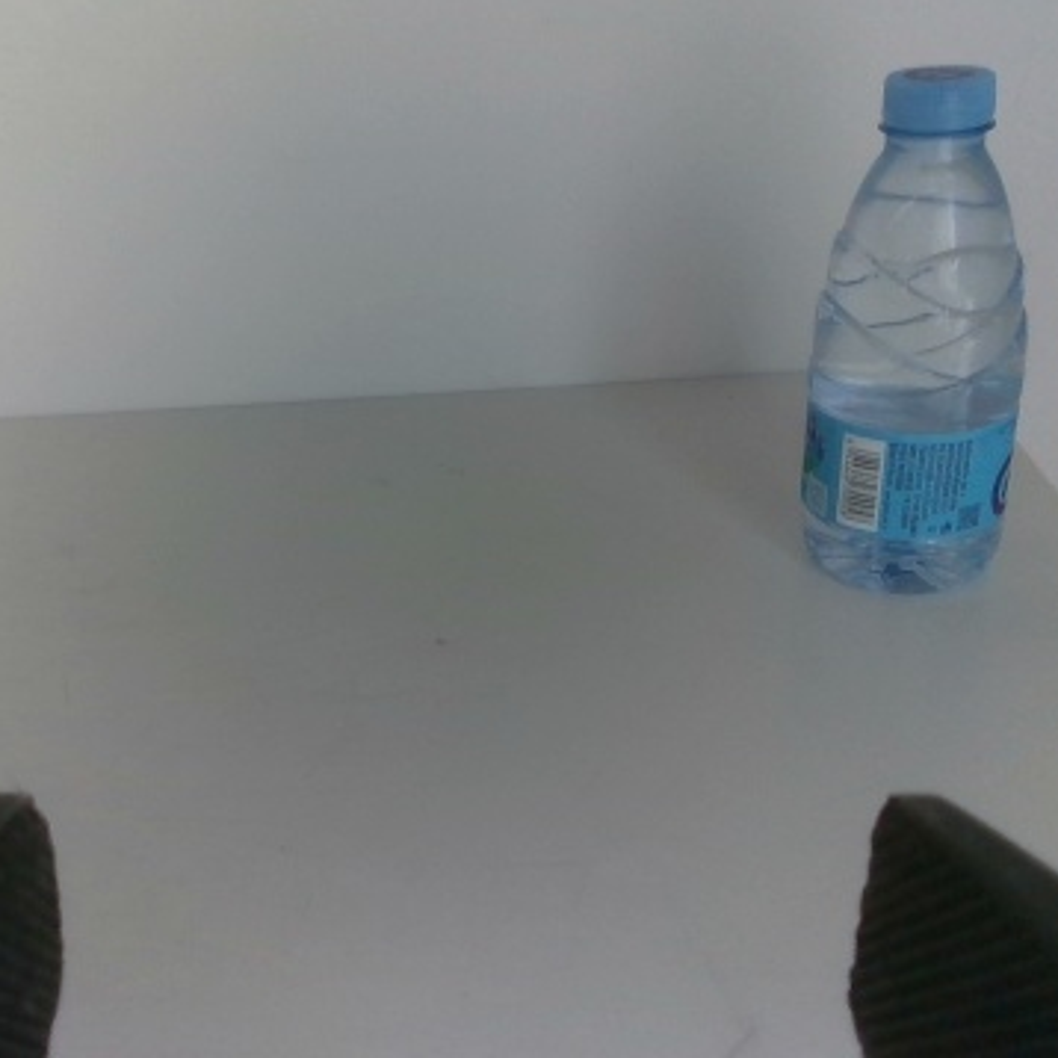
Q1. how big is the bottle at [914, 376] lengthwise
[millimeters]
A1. 164 mm

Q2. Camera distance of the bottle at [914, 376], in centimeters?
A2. 40.7 cm

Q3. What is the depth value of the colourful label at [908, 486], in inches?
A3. 16.4 in

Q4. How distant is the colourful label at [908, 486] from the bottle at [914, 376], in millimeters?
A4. 34 mm

